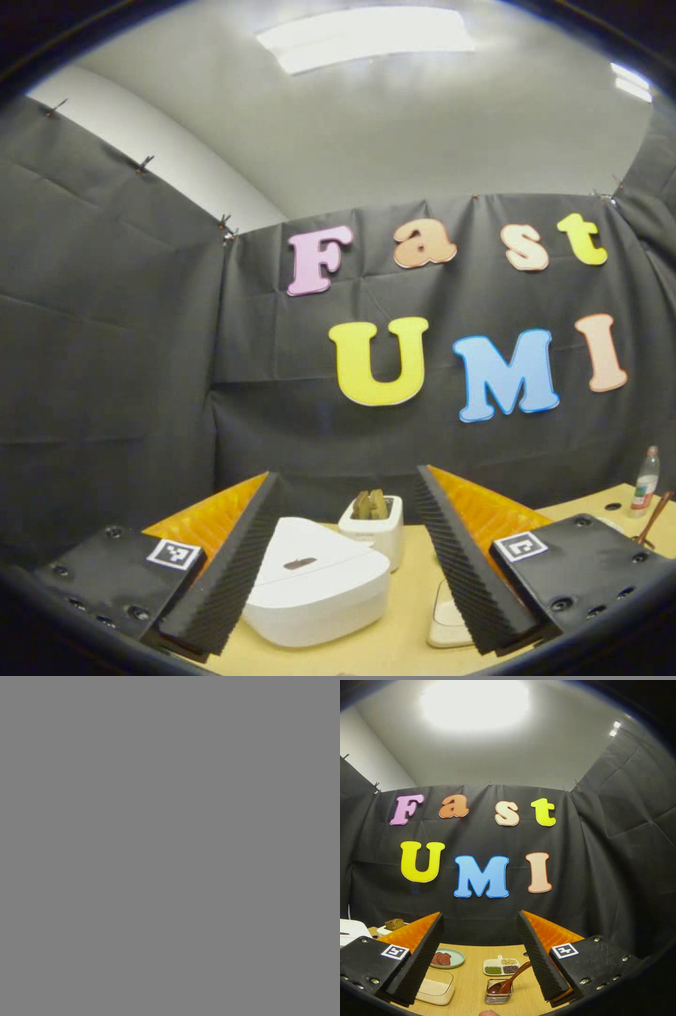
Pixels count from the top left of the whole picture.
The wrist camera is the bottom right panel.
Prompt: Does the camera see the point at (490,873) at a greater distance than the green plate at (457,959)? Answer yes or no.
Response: yes

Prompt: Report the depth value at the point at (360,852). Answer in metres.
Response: Depth: 0.718 metres.

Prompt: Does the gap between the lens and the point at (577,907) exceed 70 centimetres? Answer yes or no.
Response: yes

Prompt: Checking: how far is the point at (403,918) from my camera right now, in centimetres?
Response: It's 71.0 centimetres away.

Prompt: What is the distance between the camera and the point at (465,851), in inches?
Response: About 38.4 inches.

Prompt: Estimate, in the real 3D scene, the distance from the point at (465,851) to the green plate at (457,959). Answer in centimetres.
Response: Around 76.0 centimetres.

